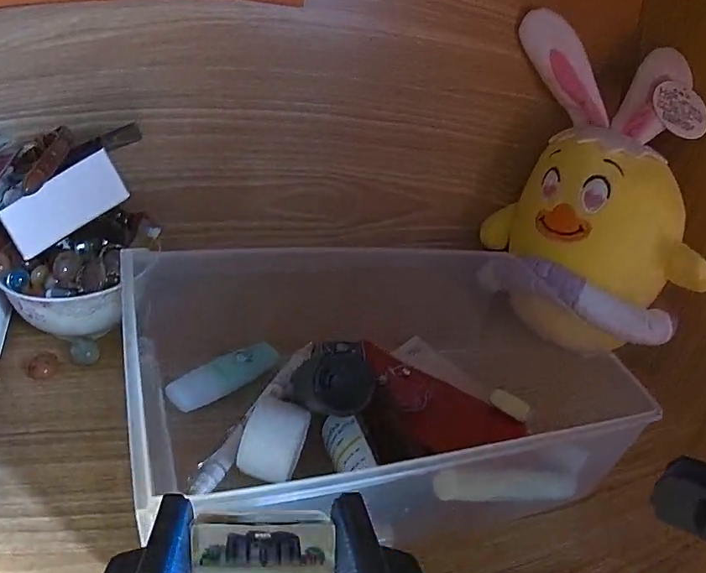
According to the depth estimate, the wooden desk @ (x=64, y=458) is 21.7 centimetres from the camera.
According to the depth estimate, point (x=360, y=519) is 10.1 centimetres from the camera.
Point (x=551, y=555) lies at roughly 23.0 centimetres from the camera.
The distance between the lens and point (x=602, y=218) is 34.0 centimetres.
